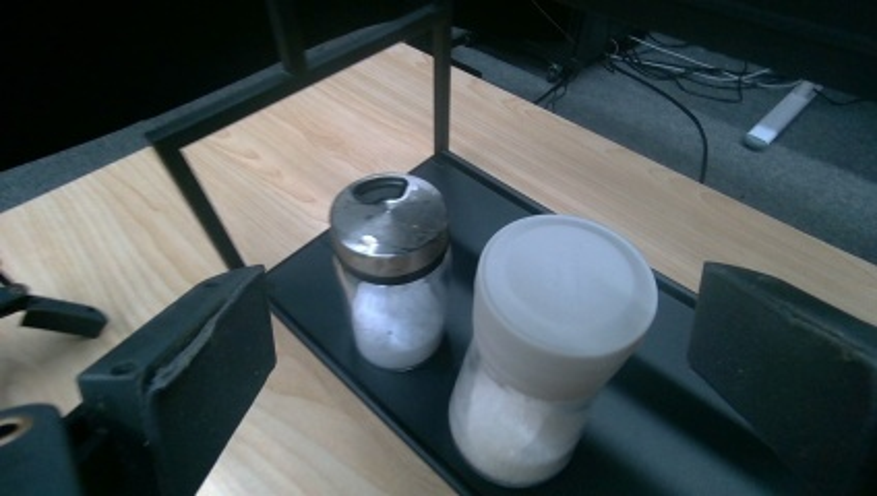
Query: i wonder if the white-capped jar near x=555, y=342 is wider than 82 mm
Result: no
